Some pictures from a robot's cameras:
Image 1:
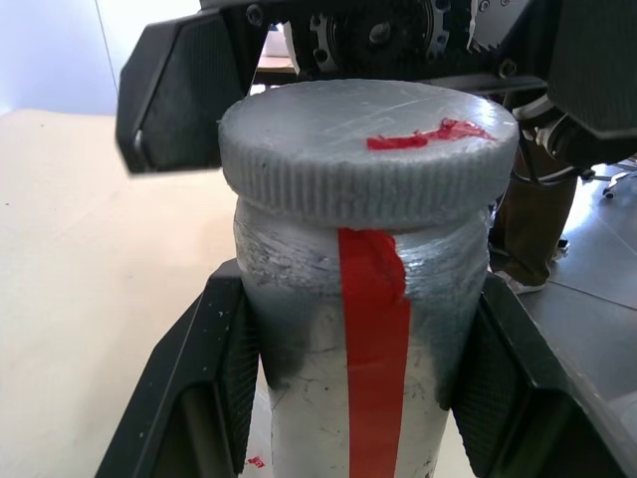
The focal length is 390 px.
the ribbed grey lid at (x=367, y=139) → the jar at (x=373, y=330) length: 2.9 centimetres
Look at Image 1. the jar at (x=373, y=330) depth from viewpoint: 6.1 centimetres
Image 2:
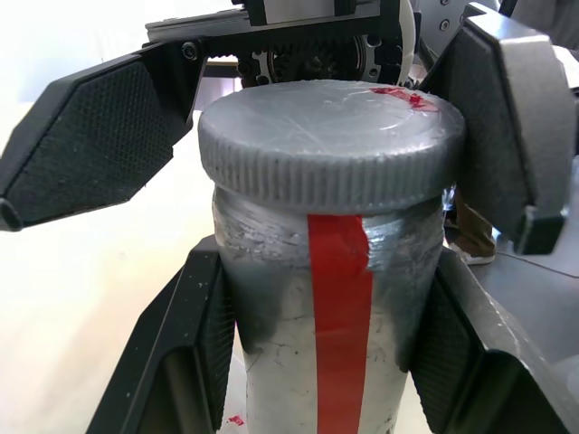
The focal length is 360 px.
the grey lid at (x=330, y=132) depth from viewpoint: 5.8 centimetres
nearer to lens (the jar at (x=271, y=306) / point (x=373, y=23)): The jar at (x=271, y=306)
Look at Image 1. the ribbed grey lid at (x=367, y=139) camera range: 5.7 centimetres
